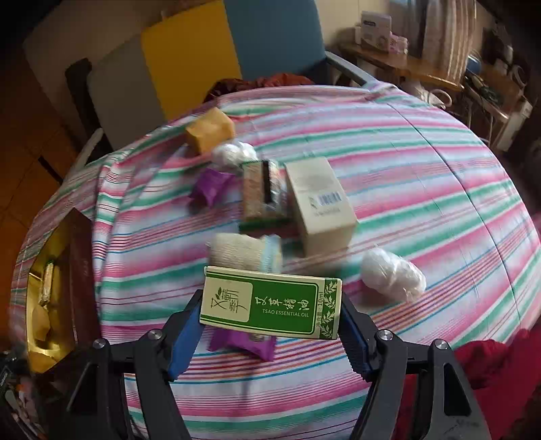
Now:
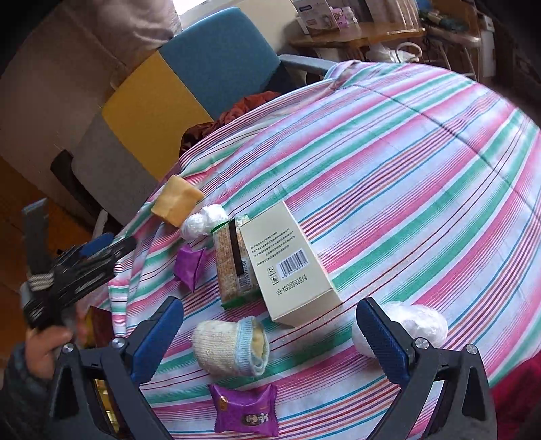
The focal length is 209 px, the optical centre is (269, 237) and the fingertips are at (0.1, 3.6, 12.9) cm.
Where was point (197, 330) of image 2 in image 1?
[219, 237]
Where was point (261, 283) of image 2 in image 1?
[302, 205]
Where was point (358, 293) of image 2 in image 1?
[362, 244]
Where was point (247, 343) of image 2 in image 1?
[273, 254]
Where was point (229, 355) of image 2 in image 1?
[255, 261]
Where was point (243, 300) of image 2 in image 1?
[262, 225]
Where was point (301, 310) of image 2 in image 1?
[328, 234]
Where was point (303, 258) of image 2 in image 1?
[338, 198]
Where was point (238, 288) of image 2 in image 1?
[263, 212]
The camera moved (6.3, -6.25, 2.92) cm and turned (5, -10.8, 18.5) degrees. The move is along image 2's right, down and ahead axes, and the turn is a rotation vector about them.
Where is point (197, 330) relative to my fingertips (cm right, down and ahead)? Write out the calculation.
Match in image 1: (219, 237)
Lens distortion: too large to triangulate
Estimated depth ≈ 17.8 cm
Right of the camera ≈ -6.8 cm
Down from the camera ≈ 8.9 cm
From the fingertips = (right, down, depth) - fingertips = (-6.8, 8.9, 17.8) - (0.1, 3.6, 12.9) = (-6.9, 5.3, 4.9) cm
Is that point where the fingertips would close? no
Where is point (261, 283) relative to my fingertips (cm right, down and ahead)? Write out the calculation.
Match in image 1: (302, 205)
Lens distortion: small
With the camera's turn undone = (302, 205) rotated by (-5, 10.8, -18.5) degrees = (333, 207)
Disparity in y = 207 - 283 = -76 px
Pixels from centre = 207 - 237 = -30 px
Depth = (focal length * move down - pixels from centre * move ahead) / disparity = (209 * (-6.25) - (-30) * 2.92) / (-76) = (-1306.25 - (-87.6)) / (-76) = -1218.65 / (-76) = 16.0 cm
Right of the camera = (x - centre x) * depth / focal length = (261 - 269) * 16.0 / 209 = -0.6 cm
Down from the camera = (y - centre y) * depth / focal length = (283 - 237) * 16.0 / 209 = 3.5 cm
From the fingertips = (right, down, depth) - fingertips = (-0.6, 3.5, 16.0) - (0.1, 3.6, 12.9) = (-0.7, -0.1, 3.1) cm
Is that point where the fingertips would close? no
